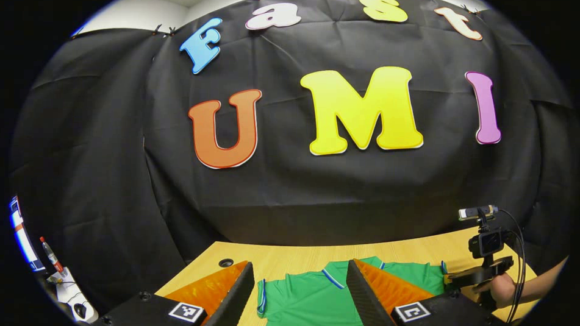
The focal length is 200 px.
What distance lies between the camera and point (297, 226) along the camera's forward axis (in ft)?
1.981

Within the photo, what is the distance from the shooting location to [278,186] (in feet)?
1.980

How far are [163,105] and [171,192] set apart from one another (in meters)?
0.410

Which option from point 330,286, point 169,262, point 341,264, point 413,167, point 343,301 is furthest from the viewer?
point 169,262

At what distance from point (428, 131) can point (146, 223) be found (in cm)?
107.8

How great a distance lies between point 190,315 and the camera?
5.0 centimetres

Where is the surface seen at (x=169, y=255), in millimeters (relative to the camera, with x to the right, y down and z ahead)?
(-537, 427, 640)

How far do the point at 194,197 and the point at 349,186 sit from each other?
562 millimetres

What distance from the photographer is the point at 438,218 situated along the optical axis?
48.7cm

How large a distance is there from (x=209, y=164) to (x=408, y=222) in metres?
0.720

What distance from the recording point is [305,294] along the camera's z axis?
1.132ft

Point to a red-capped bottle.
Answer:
(52, 256)

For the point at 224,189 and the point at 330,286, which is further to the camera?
the point at 224,189

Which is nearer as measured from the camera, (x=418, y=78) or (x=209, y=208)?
(x=418, y=78)

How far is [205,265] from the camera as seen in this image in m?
0.518

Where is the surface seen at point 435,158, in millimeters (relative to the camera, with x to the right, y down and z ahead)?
(438, -29, 475)

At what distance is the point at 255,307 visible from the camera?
1.027 feet

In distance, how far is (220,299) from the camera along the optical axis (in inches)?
2.99
